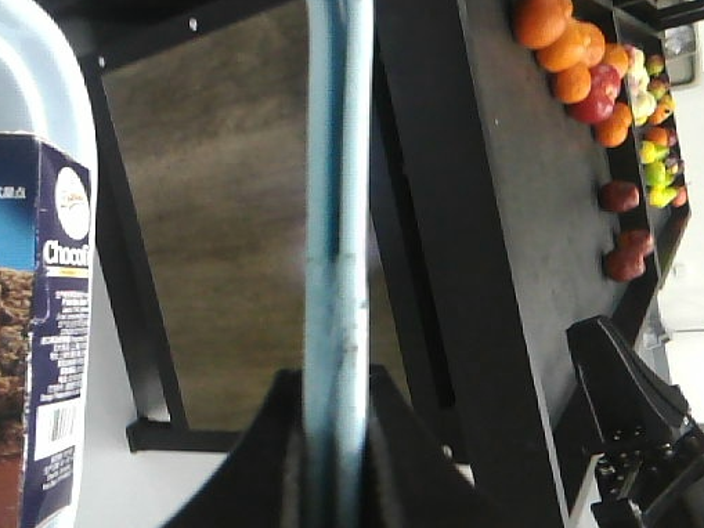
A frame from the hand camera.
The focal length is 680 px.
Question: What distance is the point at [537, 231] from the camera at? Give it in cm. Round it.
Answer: Depth: 110 cm.

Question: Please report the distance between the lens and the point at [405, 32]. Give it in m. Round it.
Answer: The depth is 0.80 m.

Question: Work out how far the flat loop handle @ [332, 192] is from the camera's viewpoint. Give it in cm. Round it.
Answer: 9 cm or so.

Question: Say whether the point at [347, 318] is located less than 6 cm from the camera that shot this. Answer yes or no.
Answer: No.

